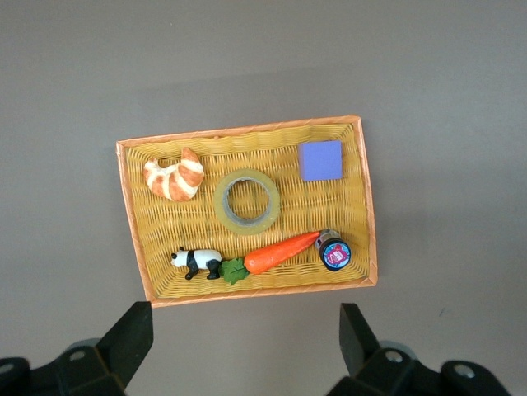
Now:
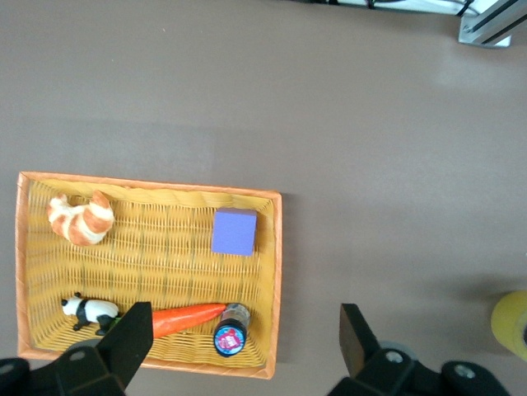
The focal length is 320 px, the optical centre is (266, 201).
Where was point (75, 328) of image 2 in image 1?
[187, 277]
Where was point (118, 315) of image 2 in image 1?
[223, 260]
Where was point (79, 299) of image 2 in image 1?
[185, 252]
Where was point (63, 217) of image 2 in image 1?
[161, 177]
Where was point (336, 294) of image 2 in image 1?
[414, 205]
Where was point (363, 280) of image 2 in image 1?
[437, 188]
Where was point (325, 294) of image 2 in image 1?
[405, 207]
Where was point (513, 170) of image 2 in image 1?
out of view
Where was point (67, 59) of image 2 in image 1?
[129, 31]
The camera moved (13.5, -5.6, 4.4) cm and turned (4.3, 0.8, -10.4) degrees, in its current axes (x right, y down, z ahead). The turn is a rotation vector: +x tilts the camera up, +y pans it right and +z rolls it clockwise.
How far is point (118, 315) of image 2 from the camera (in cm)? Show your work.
Same point in image 1: (223, 260)
Lens distortion: small
Without the rotation = (223, 260) rotated by (-4.3, -0.8, 10.4) degrees = (205, 276)
Parallax in x = 205 − 118 = 87 px
Pixels from centre = 205 − 266 = -61 px
Depth = (focal length × move right − pixels from centre × move ahead) / parallax = (320 × 13.5 − (-61) × 4.4) / 87 = (4320 − (-268.4)) / 87 = 4588.4 / 87 = 52.7 cm
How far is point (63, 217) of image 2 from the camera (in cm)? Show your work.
Same point in image 1: (161, 177)
Lens distortion: small
Without the rotation = (161, 177) rotated by (-4.3, -0.8, 10.4) degrees = (160, 182)
Parallax in x = 160 − 63 = 97 px
Pixels from centre = 160 − 266 = -106 px
Depth = (focal length × move right − pixels from centre × move ahead) / parallax = (320 × 13.5 − (-106) × 4.4) / 97 = (4320 − (-466.4)) / 97 = 4786.4 / 97 = 49.3 cm
